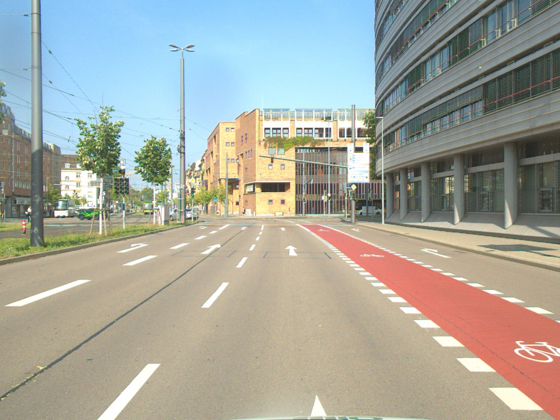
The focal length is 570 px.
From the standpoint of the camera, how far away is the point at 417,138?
38.5m

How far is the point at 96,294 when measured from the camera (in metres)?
9.91

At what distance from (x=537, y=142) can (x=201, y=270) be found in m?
18.7

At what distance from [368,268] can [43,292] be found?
7.89 meters

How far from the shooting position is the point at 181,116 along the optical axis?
4784cm

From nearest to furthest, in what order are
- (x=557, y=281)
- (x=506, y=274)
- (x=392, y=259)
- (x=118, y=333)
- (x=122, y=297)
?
(x=118, y=333)
(x=122, y=297)
(x=557, y=281)
(x=506, y=274)
(x=392, y=259)

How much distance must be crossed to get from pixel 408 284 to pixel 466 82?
2166 cm

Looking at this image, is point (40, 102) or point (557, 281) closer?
point (557, 281)

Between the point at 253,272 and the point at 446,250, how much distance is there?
413 inches

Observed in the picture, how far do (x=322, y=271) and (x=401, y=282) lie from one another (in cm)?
256

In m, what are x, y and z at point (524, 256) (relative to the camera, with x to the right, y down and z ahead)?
(7.62, 1.38, 17.25)

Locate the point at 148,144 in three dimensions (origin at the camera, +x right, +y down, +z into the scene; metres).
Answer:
(-8.48, -4.03, 37.09)

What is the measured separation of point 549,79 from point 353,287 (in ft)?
53.7

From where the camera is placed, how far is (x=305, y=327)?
7.18 m

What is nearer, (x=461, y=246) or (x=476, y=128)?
(x=461, y=246)

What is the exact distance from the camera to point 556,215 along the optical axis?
23.5 meters

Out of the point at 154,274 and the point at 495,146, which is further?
the point at 495,146

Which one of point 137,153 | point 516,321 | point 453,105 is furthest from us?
point 137,153

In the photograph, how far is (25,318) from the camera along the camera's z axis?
25.6ft

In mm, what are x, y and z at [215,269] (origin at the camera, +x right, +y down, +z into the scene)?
(-1591, 1390, 14024)

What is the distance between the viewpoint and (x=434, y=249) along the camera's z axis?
869 inches

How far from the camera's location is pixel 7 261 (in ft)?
47.6

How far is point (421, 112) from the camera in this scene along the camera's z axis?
1455 inches
